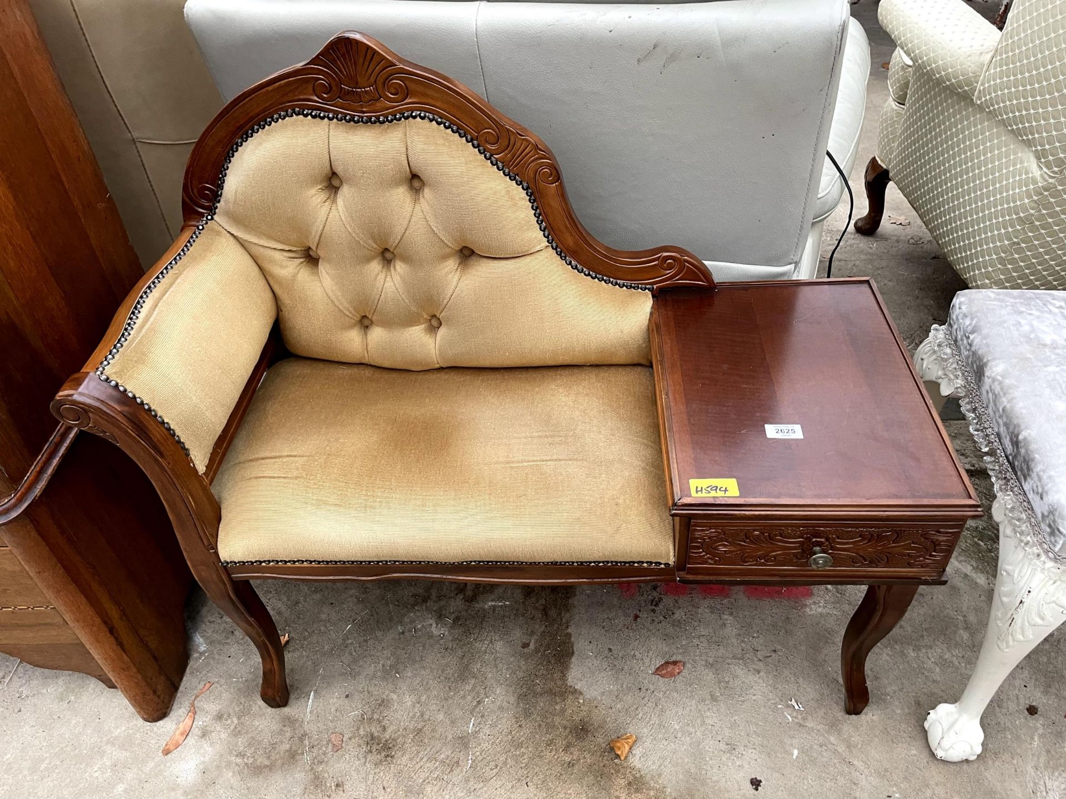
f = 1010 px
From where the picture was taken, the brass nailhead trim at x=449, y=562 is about 1.2 meters away.
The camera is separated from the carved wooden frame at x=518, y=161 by 1.2 meters.
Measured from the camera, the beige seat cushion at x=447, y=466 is 1.2 meters away.
